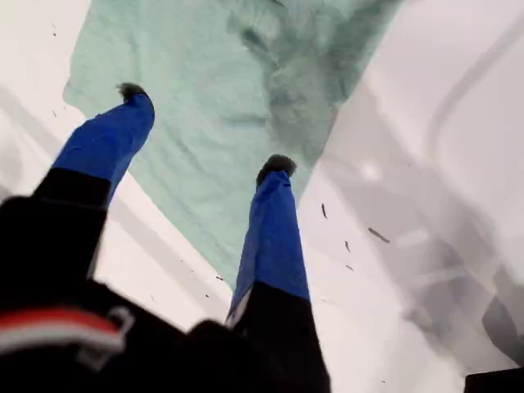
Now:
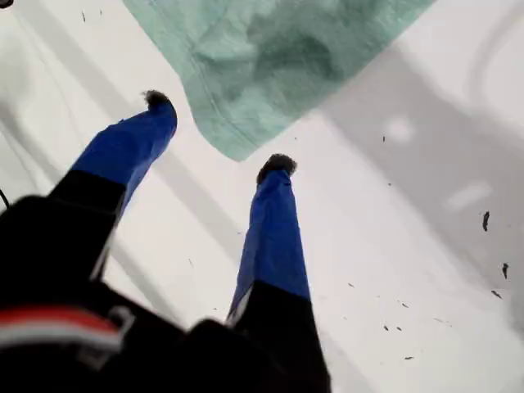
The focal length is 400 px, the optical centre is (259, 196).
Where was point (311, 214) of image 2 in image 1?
[221, 221]
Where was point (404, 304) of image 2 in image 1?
hidden
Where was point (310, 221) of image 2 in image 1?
[222, 227]
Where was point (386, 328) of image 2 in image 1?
hidden
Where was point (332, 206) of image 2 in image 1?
[232, 210]
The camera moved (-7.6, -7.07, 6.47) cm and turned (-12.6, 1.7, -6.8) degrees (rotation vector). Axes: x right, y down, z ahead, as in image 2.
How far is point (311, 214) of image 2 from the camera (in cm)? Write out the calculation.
Match in image 1: (221, 221)
Lens distortion: small
With the camera's turn undone = (221, 221) rotated by (12.6, -1.7, 6.8) degrees = (211, 127)
Shift in x = 211 - 311 = -100 px
Pixels from centre = 211 - 259 = -48 px
Depth = (focal length · move right - pixels from centre · move ahead) / shift = (400 · (-7.6) - (-48) · 6.47) / (-100) = (-3040 - (-310.56)) / (-100) = -2729.44 / (-100) = 27.3 cm
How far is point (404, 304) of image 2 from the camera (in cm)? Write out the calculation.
Match in image 1: hidden, so can't triangulate
Estimated depth ≈ 26.5 cm
